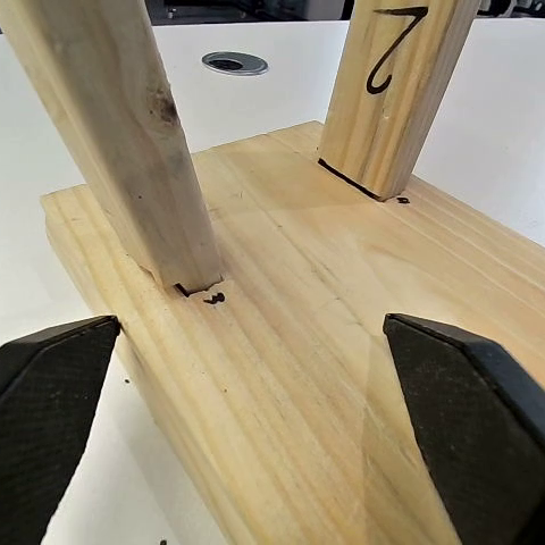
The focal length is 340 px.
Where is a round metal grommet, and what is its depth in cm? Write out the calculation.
Pixel: (231, 63)
Edge pixels: (202, 60), (266, 66)
Apparent size = sqrt((266 - 202)^2 + (66 - 60)^2) = 64 px
Physical size: about 5.6 cm
Distance = focal length * physical size / apparent size = 340 * 5.6 / 64 = 29.7 cm
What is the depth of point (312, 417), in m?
0.092
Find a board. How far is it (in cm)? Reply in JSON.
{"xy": [263, 374], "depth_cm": 9.8}
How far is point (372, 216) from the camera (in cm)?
15.3
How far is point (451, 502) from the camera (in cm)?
6.7
